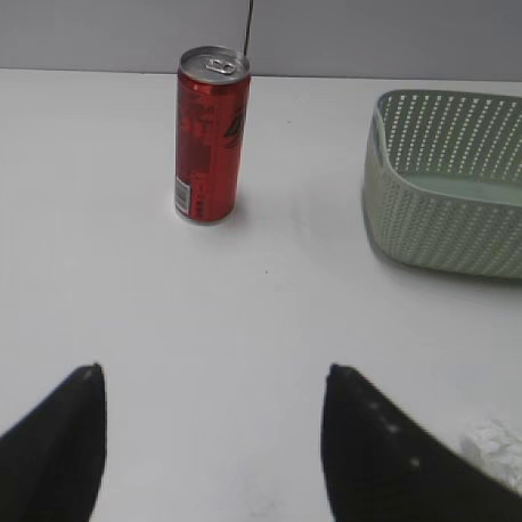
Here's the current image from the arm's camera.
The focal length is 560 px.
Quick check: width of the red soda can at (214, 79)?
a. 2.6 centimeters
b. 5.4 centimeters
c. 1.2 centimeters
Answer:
b. 5.4 centimeters
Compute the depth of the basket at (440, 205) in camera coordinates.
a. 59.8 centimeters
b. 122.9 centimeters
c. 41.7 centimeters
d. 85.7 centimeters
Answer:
c. 41.7 centimeters
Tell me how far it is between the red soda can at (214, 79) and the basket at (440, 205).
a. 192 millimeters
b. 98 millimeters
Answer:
a. 192 millimeters
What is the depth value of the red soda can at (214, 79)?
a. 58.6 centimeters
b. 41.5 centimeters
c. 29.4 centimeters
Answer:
b. 41.5 centimeters
